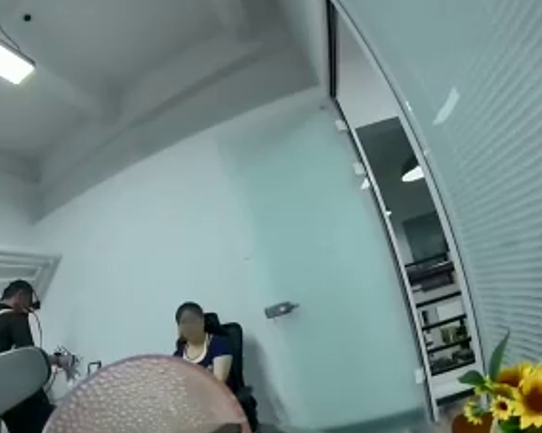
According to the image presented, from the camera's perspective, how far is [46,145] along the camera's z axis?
247.4 cm

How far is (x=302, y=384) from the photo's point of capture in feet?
5.23

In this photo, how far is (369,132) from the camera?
213.0cm

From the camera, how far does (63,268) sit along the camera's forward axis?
2.15 meters

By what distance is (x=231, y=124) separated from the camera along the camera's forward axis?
2090 mm

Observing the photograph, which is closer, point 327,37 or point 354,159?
point 327,37

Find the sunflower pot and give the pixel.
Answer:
(518, 428)

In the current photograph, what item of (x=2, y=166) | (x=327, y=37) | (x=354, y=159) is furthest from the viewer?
(x=2, y=166)

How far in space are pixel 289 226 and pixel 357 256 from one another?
465 mm

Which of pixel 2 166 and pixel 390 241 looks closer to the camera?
pixel 390 241

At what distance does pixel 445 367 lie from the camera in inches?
69.53

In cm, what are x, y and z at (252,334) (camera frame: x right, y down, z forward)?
(-11.3, 75.5, 172.9)

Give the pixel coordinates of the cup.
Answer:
(140, 407)

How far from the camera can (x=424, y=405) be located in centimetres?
142.3

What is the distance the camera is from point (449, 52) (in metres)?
0.59

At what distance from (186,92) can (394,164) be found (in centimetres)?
168.3

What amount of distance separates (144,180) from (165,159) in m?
0.23

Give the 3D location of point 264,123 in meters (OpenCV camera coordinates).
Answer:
(-0.042, -0.650, 2.017)

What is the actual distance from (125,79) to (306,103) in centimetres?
162.5
